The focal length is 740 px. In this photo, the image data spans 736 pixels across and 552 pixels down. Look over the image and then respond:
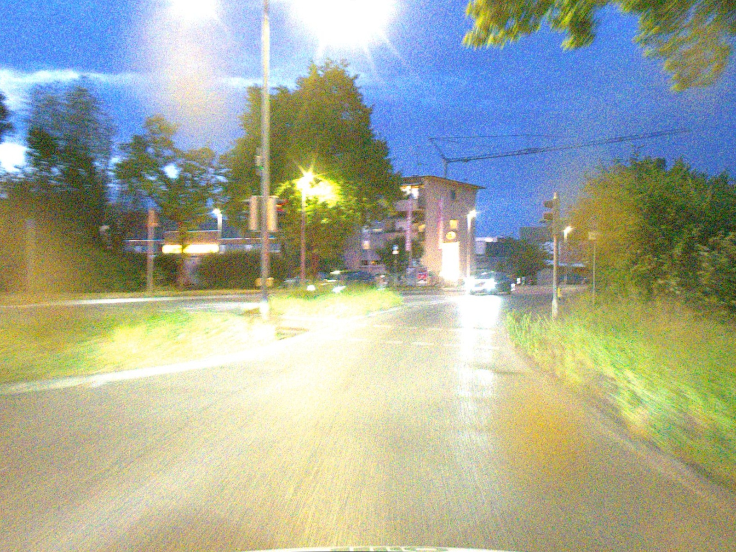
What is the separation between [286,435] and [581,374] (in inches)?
180

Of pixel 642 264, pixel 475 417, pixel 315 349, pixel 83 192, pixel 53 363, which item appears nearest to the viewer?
pixel 475 417

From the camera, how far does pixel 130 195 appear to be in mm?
38549

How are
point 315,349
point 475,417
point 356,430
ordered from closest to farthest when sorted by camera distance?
point 356,430 < point 475,417 < point 315,349

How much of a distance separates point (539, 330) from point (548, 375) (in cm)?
427

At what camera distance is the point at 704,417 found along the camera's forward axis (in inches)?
223

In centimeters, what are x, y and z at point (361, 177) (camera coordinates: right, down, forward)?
(-35, -509, 4027)

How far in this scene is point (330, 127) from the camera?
1592 inches

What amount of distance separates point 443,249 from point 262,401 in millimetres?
52406

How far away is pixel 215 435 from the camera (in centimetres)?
647

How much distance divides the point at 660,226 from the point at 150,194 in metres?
22.2

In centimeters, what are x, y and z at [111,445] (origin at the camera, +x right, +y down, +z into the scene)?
(-209, 132, 600)

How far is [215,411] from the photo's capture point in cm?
764

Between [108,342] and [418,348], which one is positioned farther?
[418,348]

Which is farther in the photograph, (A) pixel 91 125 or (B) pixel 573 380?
(A) pixel 91 125

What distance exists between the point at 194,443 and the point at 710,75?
8.12 meters

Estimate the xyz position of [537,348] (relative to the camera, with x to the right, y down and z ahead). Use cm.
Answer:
(301, 124, 1334)

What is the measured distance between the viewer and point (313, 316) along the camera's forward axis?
20509 mm

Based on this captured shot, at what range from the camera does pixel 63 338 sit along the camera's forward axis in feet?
34.1

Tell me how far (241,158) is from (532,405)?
29.2 meters

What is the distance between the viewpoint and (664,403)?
6.31 metres

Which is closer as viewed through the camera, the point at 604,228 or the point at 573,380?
the point at 573,380

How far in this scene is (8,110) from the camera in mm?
35471
